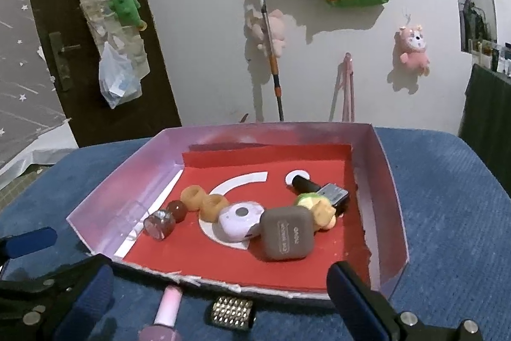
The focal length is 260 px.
width of the grey-brown case at (x=287, y=238) (millimeters): 48
Euclidean distance the glitter bottle at (x=160, y=224) to the white round case at (x=240, y=221) (millimeters): 91
the pink nail polish bottle at (x=162, y=331) depth (from camera) (millimeters): 181
direct distance the pink tray at (x=394, y=209)–the pink nail polish bottle at (x=162, y=331) (millimeters): 210
greater camera distance (the grey-brown case at (x=287, y=238), the white round case at (x=240, y=221)): white round case
